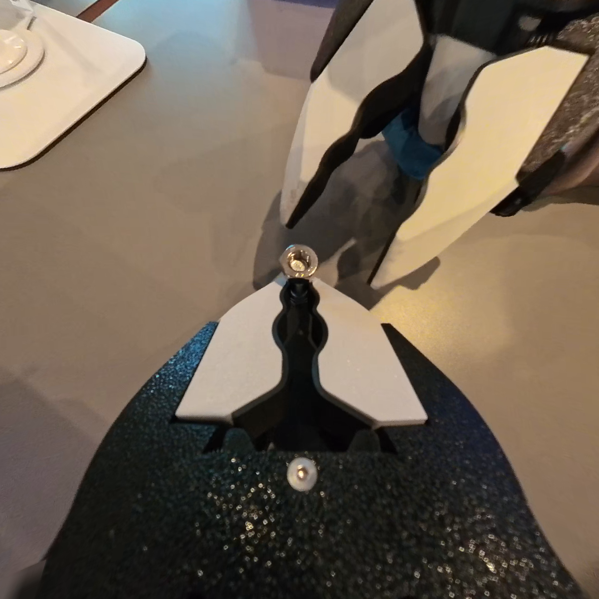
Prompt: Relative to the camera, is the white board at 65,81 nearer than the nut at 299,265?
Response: no

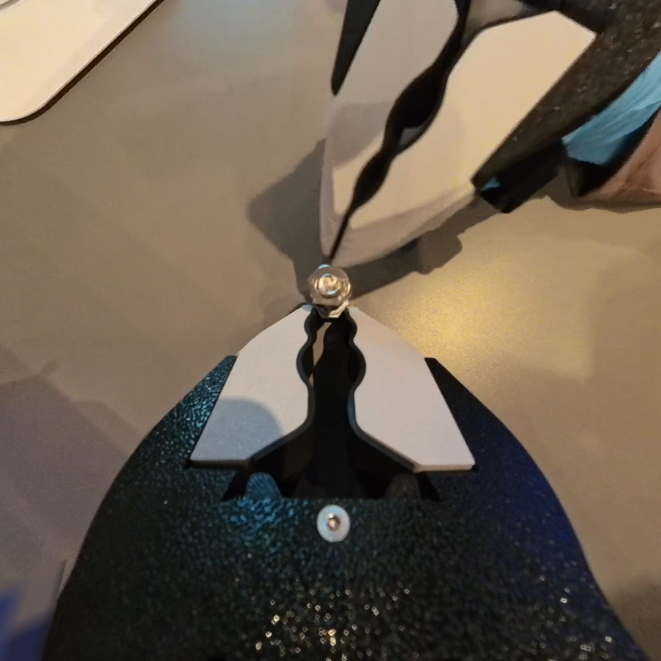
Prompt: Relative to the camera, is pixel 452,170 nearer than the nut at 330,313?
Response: yes

